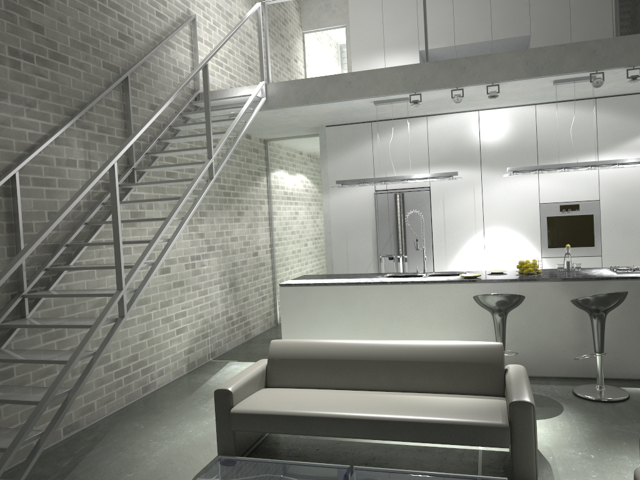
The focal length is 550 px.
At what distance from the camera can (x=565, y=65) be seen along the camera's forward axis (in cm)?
559

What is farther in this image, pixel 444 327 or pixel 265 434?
pixel 444 327

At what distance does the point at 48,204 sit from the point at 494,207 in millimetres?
5299

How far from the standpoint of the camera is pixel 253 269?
822 centimetres

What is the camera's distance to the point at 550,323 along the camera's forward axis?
17.6 ft

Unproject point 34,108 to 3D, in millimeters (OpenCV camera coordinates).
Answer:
(-2232, -1029, 4336)

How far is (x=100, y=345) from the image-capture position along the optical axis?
3.65 metres

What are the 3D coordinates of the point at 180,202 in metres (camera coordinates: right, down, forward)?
(-1.17, -0.31, 4.63)

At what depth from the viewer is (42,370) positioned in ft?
14.1

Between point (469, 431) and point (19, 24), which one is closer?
point (469, 431)

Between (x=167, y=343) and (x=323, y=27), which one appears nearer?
(x=167, y=343)

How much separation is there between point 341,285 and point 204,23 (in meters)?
3.85

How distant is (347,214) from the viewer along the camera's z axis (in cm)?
786

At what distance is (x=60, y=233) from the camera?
4.55 meters

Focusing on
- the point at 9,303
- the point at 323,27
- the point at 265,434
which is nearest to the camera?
the point at 9,303

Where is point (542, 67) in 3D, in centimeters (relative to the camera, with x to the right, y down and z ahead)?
(227, -176, 565)

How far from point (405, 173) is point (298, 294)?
8.35 feet

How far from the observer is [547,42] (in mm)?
8947

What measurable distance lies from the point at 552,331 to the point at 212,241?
13.4 ft

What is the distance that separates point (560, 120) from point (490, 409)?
4.79 meters

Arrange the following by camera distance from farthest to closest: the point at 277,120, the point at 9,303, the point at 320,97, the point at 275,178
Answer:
1. the point at 275,178
2. the point at 277,120
3. the point at 320,97
4. the point at 9,303

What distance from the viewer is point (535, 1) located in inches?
353

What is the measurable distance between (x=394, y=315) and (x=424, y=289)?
418mm
